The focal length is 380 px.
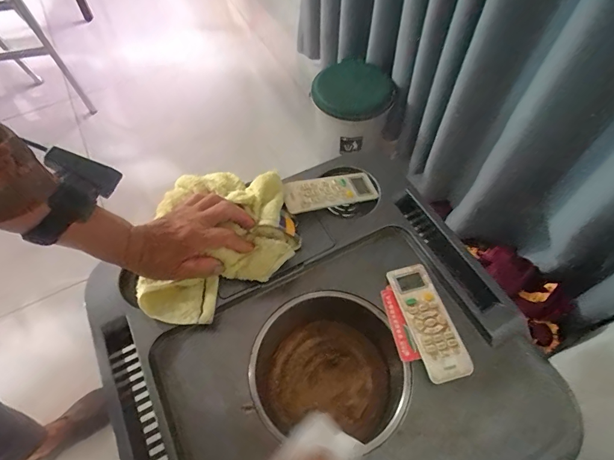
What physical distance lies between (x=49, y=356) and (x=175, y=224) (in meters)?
1.676

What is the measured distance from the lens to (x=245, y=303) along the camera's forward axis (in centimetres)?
45.0

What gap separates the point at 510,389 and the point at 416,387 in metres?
0.100

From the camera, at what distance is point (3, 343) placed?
5.305 feet

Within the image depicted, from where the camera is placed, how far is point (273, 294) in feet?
1.514

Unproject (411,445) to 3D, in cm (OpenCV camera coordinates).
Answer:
(10.4, 21.6, 37.6)

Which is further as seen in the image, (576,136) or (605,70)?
(576,136)

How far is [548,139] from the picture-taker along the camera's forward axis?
59.2 cm

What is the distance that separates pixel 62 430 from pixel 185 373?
64.7cm

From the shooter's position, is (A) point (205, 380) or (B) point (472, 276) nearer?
(A) point (205, 380)

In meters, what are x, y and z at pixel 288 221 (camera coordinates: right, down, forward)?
(-0.023, -0.011, 0.481)

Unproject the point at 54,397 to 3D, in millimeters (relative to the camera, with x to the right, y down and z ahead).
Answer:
(-1094, 727, 1630)

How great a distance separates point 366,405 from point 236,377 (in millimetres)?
170

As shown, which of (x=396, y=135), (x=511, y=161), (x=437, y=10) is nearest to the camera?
(x=511, y=161)

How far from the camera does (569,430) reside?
38.0 cm

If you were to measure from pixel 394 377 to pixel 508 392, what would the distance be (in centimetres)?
12.7

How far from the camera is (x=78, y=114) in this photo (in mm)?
1556

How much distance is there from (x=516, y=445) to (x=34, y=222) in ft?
1.683

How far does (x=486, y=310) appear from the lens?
43.2 cm

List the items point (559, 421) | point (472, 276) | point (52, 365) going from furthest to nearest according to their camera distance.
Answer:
point (52, 365), point (472, 276), point (559, 421)

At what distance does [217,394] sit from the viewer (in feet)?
1.329

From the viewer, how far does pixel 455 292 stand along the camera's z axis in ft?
1.469

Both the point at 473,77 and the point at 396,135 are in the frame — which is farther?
the point at 396,135
